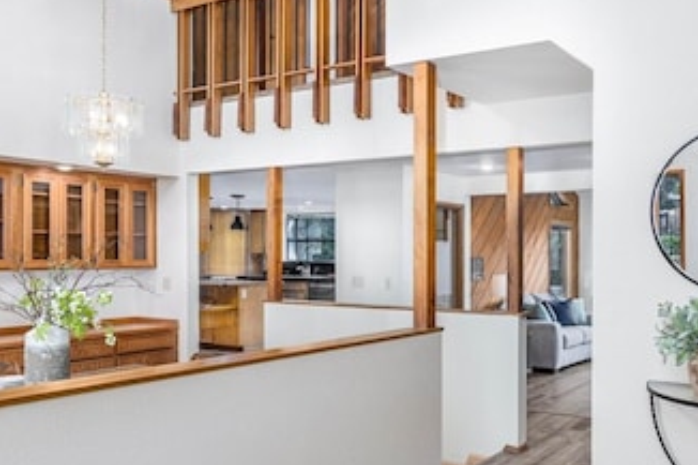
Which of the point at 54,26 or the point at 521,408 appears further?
the point at 54,26

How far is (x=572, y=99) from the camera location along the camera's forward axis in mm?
4332

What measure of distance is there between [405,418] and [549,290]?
7.52 metres

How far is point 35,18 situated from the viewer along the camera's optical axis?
18.3 feet

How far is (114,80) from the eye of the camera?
237 inches

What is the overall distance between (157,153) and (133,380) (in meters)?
4.29

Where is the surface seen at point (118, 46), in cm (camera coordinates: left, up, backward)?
(183, 152, -605)

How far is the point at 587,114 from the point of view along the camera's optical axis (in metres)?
4.28

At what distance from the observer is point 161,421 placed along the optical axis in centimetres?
238

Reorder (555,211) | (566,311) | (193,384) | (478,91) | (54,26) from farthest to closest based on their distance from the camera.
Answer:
(555,211) → (566,311) → (54,26) → (478,91) → (193,384)

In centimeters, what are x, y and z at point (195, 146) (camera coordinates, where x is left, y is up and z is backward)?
(131, 75, -636)

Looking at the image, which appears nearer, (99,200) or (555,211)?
(99,200)

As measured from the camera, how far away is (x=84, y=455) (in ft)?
7.11

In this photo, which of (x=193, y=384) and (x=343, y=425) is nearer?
(x=193, y=384)

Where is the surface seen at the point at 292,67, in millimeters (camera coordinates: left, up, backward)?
(416, 1338, -5690)

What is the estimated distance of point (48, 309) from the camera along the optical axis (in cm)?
298

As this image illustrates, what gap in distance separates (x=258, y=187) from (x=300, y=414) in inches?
301

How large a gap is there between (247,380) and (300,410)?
34cm

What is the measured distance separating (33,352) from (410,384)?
171 cm

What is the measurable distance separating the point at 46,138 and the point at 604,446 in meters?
4.69

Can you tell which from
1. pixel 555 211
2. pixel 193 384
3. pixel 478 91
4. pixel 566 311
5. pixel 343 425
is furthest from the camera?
pixel 555 211

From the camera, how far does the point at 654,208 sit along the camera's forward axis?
2794 mm

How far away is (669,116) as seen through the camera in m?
2.79
